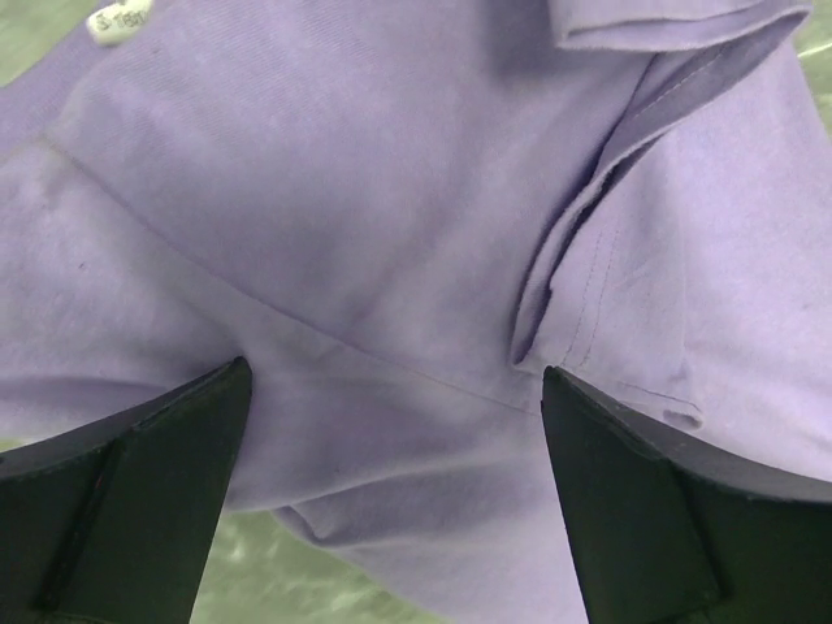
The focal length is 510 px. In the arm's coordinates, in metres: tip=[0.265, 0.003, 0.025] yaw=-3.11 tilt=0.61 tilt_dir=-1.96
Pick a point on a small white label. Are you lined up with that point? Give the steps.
Small white label: pixel (115, 22)
Spot straight below the gripper: (387, 364)
Offset right in the picture ~ -0.062 m
Offset up in the picture ~ 0.091 m
Picture right, in the arm's axes = (cos(yaw), sin(yaw)) = (cos(-3.11), sin(-3.11)) = (-1.000, -0.032)
Picture up, in the arm's axes = (-sin(yaw), cos(yaw)) = (0.032, -1.000)
Move = offset right * picture right + offset up * picture up = -0.062 * (-1.000, -0.032) + 0.091 * (0.032, -1.000) = (0.065, -0.089) m
Goal = tip + move = (0.265, 0.003) + (0.065, -0.089) = (0.330, -0.086) m
Length of the move = sqrt(0.065**2 + (-0.089)**2) = 0.110 m
Lined up (within 0.02 m)? 0.110 >= 0.02, so no
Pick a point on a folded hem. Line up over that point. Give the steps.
Folded hem: pixel (585, 247)
Spot straight below the gripper: (387, 364)
Offset right in the picture ~ 0.061 m
Offset up in the picture ~ 0.034 m
Picture right, in the arm's axes = (cos(yaw), sin(yaw)) = (cos(-3.11), sin(-3.11)) = (-1.000, -0.032)
Picture up, in the arm's axes = (-sin(yaw), cos(yaw)) = (0.032, -1.000)
Move = offset right * picture right + offset up * picture up = 0.061 * (-1.000, -0.032) + 0.034 * (0.032, -1.000) = (-0.060, -0.036) m
Goal = tip + move = (0.265, 0.003) + (-0.060, -0.036) = (0.205, -0.033) m
Length of the move = sqrt((-0.060)**2 + (-0.036)**2) = 0.070 m
Lined up to begin with (within 0.02 m)? 0.070 >= 0.02, so no
